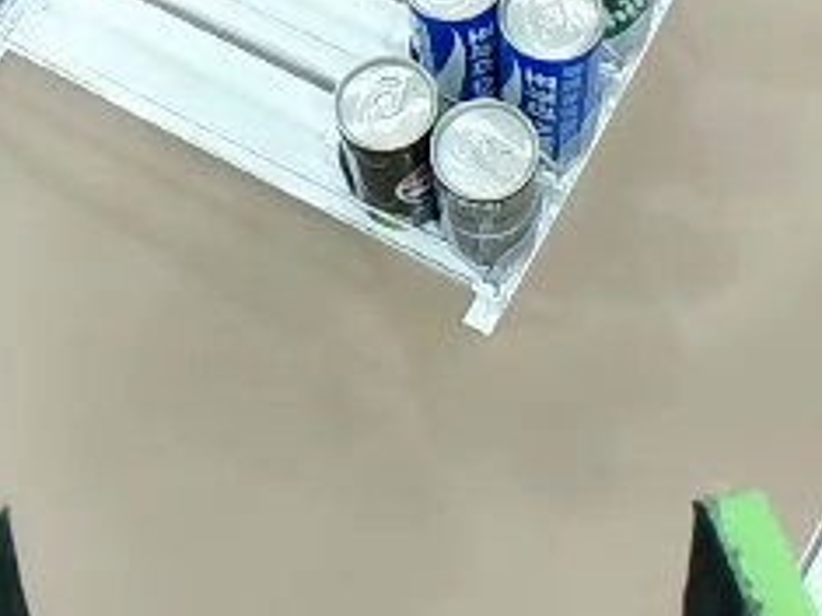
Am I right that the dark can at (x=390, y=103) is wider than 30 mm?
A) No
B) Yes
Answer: B) Yes
